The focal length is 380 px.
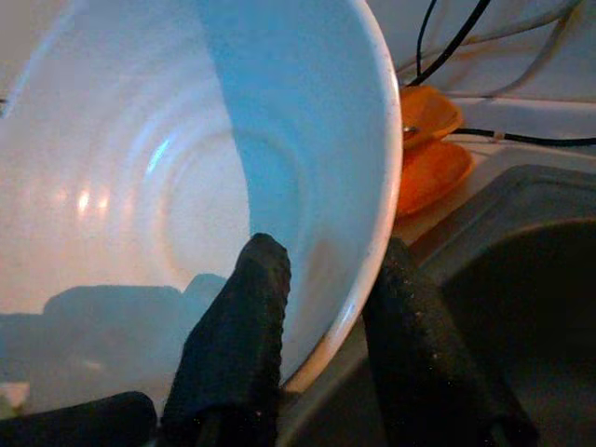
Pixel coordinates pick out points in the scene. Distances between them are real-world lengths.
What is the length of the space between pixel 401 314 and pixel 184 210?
0.400 ft

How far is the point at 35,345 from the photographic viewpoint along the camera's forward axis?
14.8cm

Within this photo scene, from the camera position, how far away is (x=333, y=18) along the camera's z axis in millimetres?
94

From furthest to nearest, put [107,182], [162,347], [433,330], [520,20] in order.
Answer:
1. [520,20]
2. [107,182]
3. [162,347]
4. [433,330]

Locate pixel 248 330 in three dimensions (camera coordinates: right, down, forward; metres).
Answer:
(-0.009, 0.019, 0.064)

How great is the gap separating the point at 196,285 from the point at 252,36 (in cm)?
9.8

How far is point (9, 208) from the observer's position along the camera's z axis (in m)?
0.157

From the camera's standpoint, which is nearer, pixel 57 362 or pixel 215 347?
pixel 215 347

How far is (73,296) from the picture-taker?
6.35 inches

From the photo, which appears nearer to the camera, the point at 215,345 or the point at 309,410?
the point at 215,345

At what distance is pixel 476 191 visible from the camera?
30.1 centimetres

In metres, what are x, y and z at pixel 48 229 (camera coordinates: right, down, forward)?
(-0.112, 0.005, 0.166)

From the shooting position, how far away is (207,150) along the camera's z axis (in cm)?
16.4

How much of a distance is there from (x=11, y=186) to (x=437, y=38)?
0.381 meters

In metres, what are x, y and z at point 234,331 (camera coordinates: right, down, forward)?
(-0.011, 0.019, 0.064)

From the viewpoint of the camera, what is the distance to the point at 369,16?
8.5 cm

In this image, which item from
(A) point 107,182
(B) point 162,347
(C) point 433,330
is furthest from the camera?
(A) point 107,182

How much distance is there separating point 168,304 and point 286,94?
0.317 feet

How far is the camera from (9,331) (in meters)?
0.147

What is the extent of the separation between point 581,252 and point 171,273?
0.852 feet

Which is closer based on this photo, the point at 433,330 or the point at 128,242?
the point at 433,330

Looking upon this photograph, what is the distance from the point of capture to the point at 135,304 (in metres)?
0.158

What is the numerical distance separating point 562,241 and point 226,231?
8.93 inches
